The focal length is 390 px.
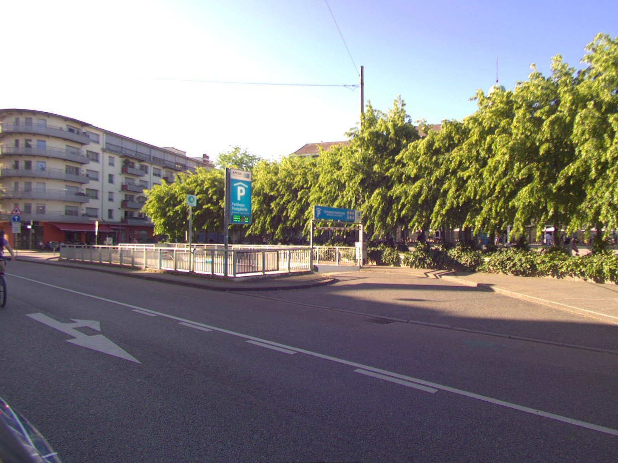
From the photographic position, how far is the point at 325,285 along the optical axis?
13.0 meters

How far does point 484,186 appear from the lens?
1437 cm

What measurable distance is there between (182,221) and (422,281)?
1030 inches

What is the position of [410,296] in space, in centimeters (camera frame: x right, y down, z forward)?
(278, 173, 1040)

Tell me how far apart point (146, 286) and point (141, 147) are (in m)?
63.5

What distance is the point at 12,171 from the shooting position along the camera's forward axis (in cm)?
5157

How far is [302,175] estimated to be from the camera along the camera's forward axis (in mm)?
26985

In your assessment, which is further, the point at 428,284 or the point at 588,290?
the point at 428,284

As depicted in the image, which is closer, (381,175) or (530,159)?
(530,159)

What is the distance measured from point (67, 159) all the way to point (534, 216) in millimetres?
59273

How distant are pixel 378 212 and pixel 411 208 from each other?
8.26 feet

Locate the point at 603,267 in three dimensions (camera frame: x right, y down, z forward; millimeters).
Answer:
(9177, 1093, 11659)

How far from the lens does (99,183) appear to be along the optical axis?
61.3 m

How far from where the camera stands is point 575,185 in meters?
12.4

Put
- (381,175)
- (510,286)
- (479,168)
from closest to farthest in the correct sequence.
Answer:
(510,286) → (479,168) → (381,175)

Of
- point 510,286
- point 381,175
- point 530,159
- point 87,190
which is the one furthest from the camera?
point 87,190

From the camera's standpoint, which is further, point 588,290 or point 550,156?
point 550,156

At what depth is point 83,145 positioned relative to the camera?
188ft

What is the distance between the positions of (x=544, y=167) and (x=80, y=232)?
58.6 metres

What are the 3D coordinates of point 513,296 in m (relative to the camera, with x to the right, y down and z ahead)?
(5.57, 1.71, 10.25)

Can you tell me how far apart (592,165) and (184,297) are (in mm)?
12206

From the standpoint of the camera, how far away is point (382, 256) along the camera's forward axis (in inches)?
804

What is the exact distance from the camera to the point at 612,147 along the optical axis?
10.0 metres
